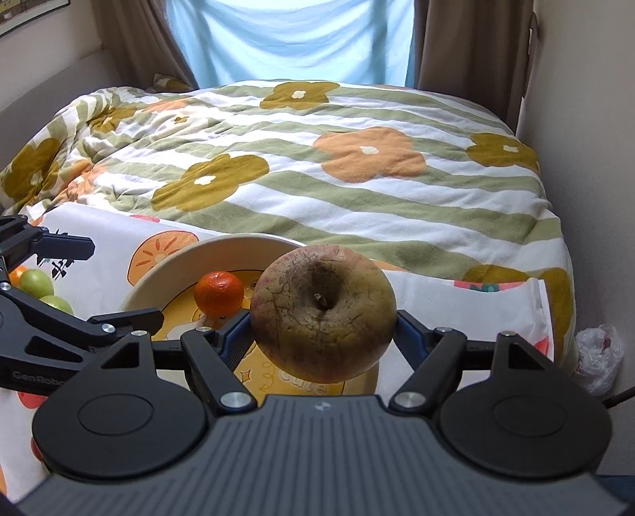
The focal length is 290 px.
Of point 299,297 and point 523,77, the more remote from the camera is point 523,77.
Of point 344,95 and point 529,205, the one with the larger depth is point 344,95.
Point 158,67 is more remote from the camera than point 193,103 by 30.6 cm.
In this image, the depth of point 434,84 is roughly 107.1 cm.
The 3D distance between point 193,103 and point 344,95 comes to 60.2 cm.
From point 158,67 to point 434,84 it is 151.2 cm.
